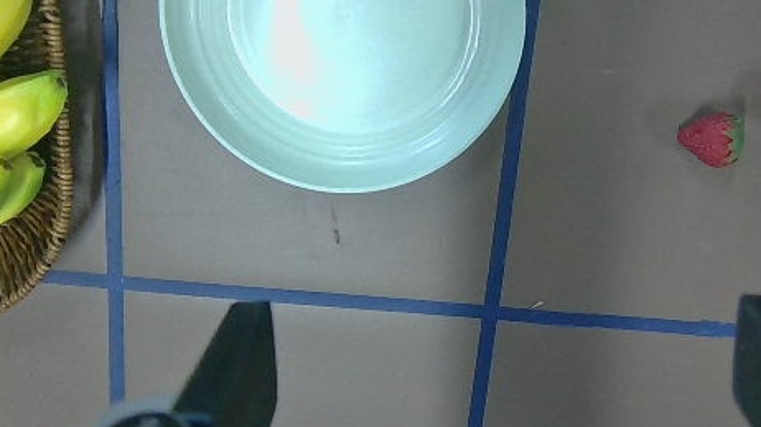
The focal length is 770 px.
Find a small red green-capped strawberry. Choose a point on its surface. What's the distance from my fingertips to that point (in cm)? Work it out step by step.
Where the fingertips would meet: pixel (503, 315), depth ~ 15.9 cm
Small red green-capped strawberry: pixel (710, 137), depth ~ 44.0 cm
Ahead = object depth - fingertip depth = 44.0 - 15.9 = 28.1 cm
Right of the fingertips ~ 13.8 cm
Down from the fingertips ~ -3.3 cm
Straight-line distance = sqrt(ahead**2 + right**2 + down**2) = sqrt(28.1**2 + 13.8**2 + (-3.3)**2) = 31.5 cm
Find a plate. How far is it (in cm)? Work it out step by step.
Location: (345, 7)
Opposite edges: (160, 9), (524, 9)
Size in the image = 524 - 160 = 364 px
Actual size ~ 19.6 cm
Depth = focal length * actual size / size in the image = 770 * 19.6 / 364 = 41.5 cm
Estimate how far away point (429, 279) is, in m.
0.491
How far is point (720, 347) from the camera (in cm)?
50.8
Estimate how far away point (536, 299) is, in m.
0.496
